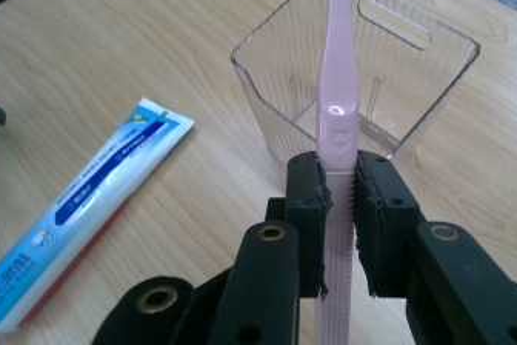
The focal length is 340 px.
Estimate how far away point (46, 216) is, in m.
0.23
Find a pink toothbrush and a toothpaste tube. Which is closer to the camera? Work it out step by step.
Pink toothbrush: pixel (337, 114), depth: about 8.9 cm
Toothpaste tube: pixel (19, 284), depth: about 21.3 cm
Compare the depths: 8.9 < 21.3
Closer: pink toothbrush
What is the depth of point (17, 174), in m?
0.29
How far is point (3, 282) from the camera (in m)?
0.21
